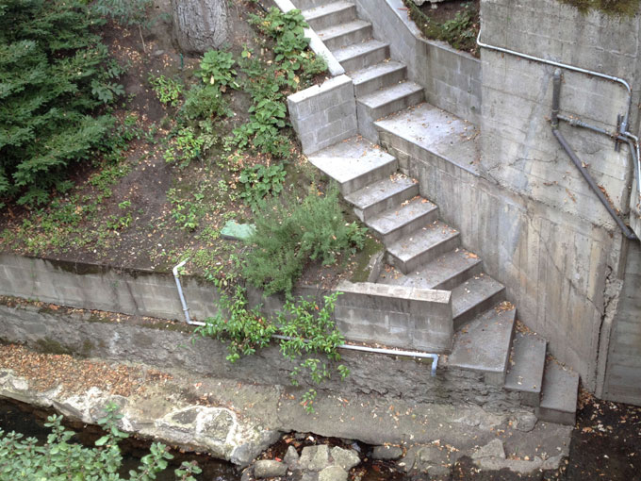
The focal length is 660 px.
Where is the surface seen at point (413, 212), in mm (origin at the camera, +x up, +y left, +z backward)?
(387, -1293, -9211)

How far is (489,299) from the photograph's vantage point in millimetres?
8656

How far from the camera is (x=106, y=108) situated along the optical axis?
10648 mm

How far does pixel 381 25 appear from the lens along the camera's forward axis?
34.3 feet

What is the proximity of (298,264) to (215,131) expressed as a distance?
3171 millimetres

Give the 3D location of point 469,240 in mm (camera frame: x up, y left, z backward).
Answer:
(-6, -2044, -9047)

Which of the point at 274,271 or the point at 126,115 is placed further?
the point at 126,115

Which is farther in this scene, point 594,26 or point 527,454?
point 527,454

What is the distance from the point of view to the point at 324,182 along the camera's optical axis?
9.53 meters

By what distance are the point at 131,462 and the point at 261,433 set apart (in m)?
1.75

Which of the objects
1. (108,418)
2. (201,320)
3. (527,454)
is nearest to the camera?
(108,418)

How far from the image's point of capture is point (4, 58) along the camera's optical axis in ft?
29.8

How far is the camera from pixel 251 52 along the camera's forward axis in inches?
409

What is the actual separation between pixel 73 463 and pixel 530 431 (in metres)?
5.31

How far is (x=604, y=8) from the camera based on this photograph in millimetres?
6230

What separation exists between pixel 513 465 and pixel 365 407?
194 centimetres

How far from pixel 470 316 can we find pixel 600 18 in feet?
12.8

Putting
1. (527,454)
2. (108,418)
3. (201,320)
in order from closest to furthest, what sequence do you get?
(108,418), (527,454), (201,320)

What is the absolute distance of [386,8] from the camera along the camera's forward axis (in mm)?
10148

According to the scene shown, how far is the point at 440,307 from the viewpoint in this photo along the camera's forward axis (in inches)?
303

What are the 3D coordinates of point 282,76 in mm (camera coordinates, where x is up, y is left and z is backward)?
(2471, 577, -9992)

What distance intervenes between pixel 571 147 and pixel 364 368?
143 inches

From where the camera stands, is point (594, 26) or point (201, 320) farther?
point (201, 320)
